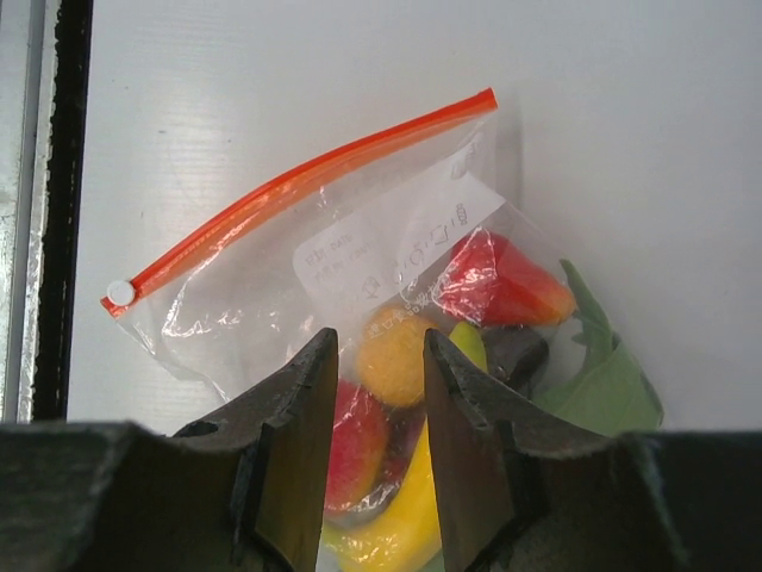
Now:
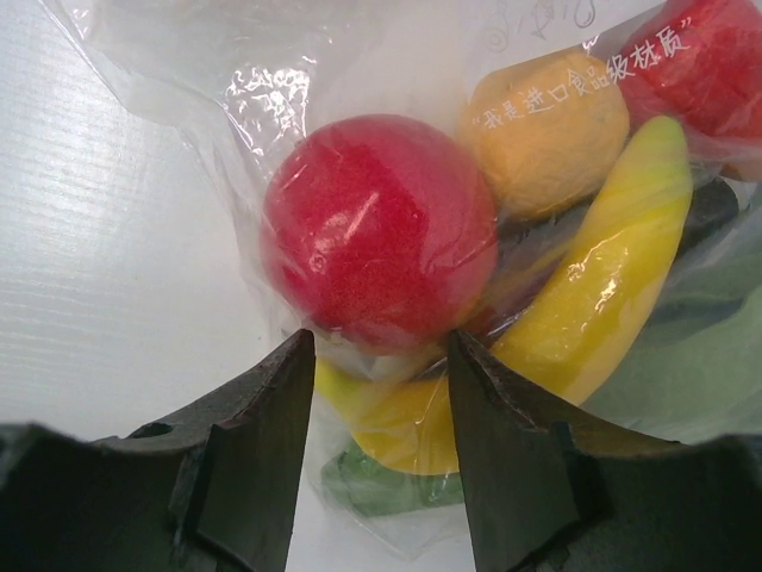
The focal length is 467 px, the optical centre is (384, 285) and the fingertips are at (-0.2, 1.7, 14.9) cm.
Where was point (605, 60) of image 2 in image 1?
[415, 297]
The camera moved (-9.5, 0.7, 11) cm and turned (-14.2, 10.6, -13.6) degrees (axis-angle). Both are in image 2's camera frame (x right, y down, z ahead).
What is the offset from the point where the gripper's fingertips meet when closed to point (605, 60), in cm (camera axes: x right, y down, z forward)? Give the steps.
Match in image 1: (415, 297)
Lens distortion: small
With the camera's turn undone = (415, 297) rotated by (14.2, -10.6, 13.6) degrees = (339, 177)
Shift in x = 339 - 605 = -266 px
Pixels from centre = 339 - 384 = -45 px
Depth = (focal length · move right - pixels from centre · move ahead) / shift = (467 · (-9.5) - (-45) · 11) / (-266) = (-4436.5 - (-495)) / (-266) = -3941.5 / (-266) = 14.8 cm
Right of the camera = (x - centre x) · depth / focal length = (605 - 384) · 14.8 / 467 = 7.0 cm
Down from the camera = (y - centre y) · depth / focal length = (60 - 285) · 14.8 / 467 = -7.1 cm
From the fingertips = (right, down, depth) - fingertips = (7.0, -7.1, 14.8) - (-0.2, 1.7, 14.9) = (7.2, -8.8, -0.1) cm
Would the fingertips close on that exact spot? no
